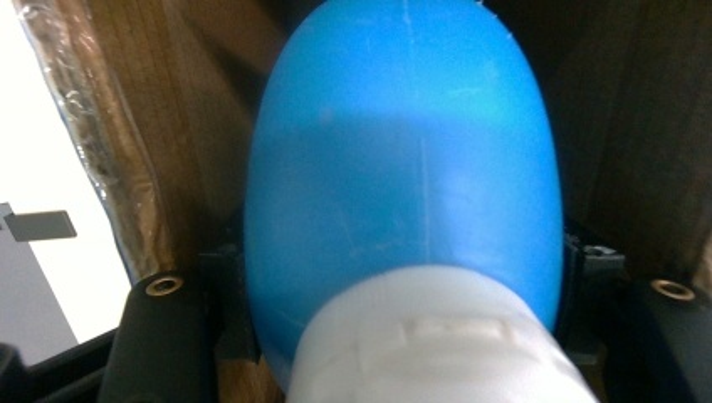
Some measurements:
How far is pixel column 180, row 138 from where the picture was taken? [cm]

About 6.4 centimeters.

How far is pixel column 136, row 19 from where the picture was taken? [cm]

About 5.9 centimeters.

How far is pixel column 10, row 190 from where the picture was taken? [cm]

About 24.7 centimeters.

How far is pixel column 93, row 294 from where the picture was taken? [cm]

About 28.3 centimeters.

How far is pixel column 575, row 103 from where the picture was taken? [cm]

About 9.2 centimeters.

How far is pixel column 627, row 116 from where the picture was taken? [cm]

About 7.6 centimeters.

